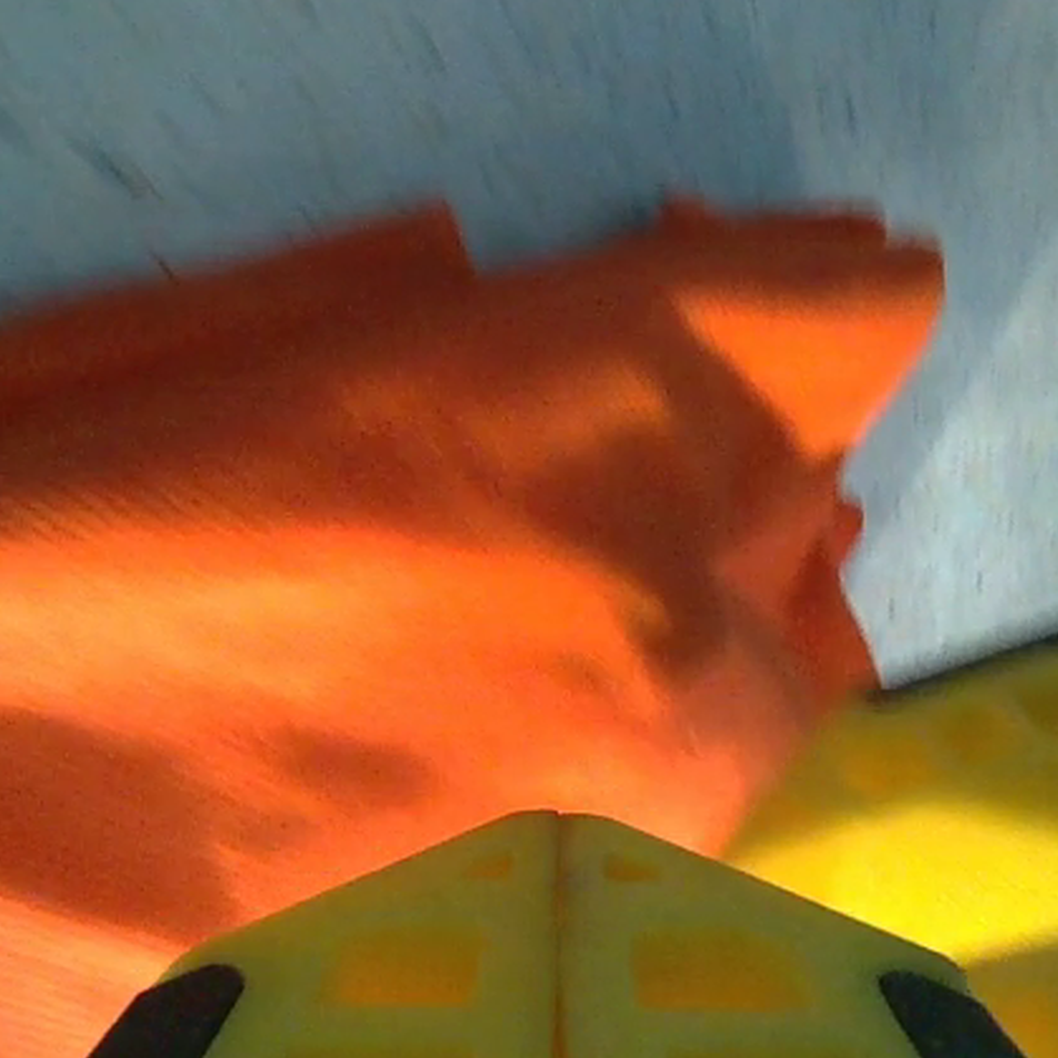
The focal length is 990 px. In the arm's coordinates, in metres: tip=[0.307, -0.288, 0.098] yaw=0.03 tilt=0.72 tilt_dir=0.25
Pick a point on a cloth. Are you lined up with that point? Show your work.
Cloth: pixel (241, 607)
Going straight down, the gripper lands at: (311, 674)
Error right in the picture: about -0.009 m
Error up in the picture: about 0.012 m
Picture right, in the arm's axes = (cos(yaw), sin(yaw)) = (cos(0.03), sin(0.03)) = (1.000, 0.030)
Picture up, in the arm's axes = (-sin(yaw), cos(yaw)) = (-0.030, 1.000)
Move = error right * picture right + error up * picture up = -0.009 * (1.000, 0.030) + 0.012 * (-0.030, 1.000) = (-0.009, 0.012) m
Goal = tip + move = (0.307, -0.288) + (-0.009, 0.012) = (0.298, -0.276) m
Length of the move = sqrt((-0.009)^2 + 0.012^2) = 0.015 m
Lined up (within 0.02 m)? 0.015 < 0.02, so yes
